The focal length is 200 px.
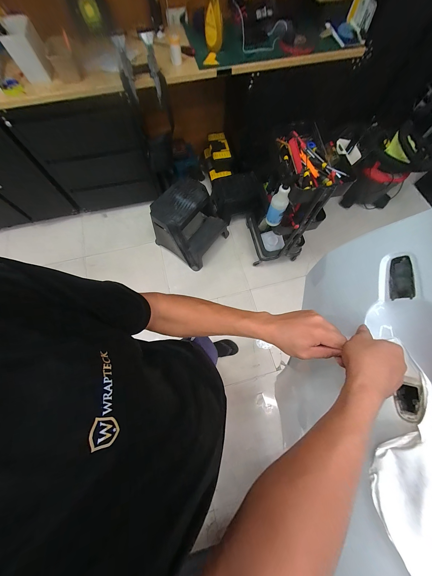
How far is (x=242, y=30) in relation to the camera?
3.685 ft

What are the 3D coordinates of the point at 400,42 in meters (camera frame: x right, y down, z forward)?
(1.071, -1.431, 1.174)

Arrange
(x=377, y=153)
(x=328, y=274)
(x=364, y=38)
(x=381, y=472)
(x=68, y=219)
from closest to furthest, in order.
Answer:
1. (x=381, y=472)
2. (x=328, y=274)
3. (x=364, y=38)
4. (x=377, y=153)
5. (x=68, y=219)

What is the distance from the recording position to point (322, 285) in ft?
1.563

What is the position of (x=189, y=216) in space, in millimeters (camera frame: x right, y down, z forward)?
(-181, -487, 1382)

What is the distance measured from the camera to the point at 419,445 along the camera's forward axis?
26.1 cm

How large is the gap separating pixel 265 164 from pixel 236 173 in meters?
0.271

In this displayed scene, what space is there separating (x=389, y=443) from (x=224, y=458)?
1.029 meters

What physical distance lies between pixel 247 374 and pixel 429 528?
120.8cm

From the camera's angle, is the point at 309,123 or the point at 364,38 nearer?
the point at 364,38

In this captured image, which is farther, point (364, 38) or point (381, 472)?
point (364, 38)

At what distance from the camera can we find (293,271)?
1565mm

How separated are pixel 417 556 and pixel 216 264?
157.2cm

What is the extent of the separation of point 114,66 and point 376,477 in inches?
63.67

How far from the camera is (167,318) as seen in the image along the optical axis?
0.387 m

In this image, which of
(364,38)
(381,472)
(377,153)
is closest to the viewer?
(381,472)

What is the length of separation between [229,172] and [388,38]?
1.118 metres

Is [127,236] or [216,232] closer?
[216,232]

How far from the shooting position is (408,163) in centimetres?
142.2

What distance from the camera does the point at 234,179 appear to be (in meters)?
1.659

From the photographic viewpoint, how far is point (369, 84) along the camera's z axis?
1.321 meters

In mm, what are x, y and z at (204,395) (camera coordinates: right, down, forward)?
(-20, 196, 366)

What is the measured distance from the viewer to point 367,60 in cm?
119.0
